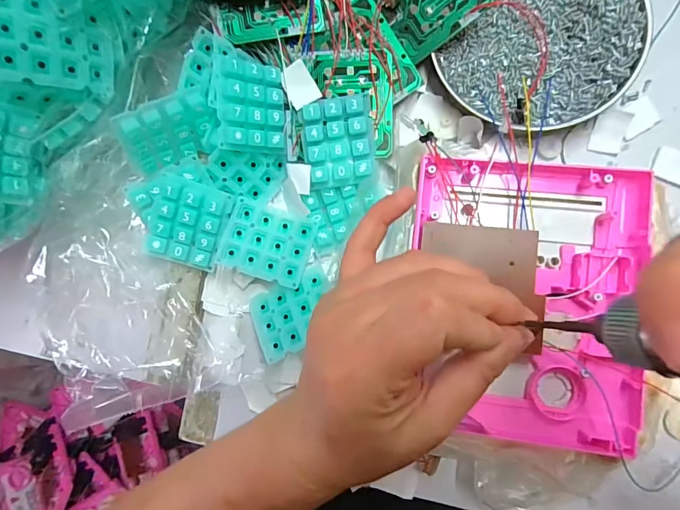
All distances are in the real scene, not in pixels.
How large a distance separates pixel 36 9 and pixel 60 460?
0.928 m

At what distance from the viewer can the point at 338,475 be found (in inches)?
7.26

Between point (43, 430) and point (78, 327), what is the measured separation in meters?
0.804

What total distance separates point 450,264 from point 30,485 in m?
1.141

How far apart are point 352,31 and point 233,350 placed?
237 mm

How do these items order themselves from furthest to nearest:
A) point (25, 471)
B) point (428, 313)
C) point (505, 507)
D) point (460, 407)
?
point (25, 471) → point (505, 507) → point (460, 407) → point (428, 313)

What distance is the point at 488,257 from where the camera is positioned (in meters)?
0.251

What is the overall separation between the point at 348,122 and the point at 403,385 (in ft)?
0.616

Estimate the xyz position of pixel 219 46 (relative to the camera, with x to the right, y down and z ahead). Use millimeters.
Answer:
(-78, -135, 271)

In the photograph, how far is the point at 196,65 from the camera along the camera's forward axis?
274 millimetres

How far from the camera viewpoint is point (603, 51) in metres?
0.273

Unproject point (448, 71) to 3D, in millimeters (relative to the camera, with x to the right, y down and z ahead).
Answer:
(75, -127, 288)

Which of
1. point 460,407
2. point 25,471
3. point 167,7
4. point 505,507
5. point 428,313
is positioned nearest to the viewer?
point 428,313

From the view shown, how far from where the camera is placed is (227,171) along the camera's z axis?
0.943ft

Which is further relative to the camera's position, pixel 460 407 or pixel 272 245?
pixel 272 245

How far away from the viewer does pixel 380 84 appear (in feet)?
0.927

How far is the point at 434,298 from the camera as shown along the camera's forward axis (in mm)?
144

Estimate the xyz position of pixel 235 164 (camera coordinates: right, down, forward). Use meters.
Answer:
(-0.072, -0.062, 0.287)

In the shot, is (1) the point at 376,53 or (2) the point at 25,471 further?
(2) the point at 25,471

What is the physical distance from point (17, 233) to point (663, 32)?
0.451 meters

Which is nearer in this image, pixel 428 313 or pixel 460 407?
pixel 428 313

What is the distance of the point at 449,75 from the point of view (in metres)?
0.287

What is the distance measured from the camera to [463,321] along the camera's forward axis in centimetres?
15.1
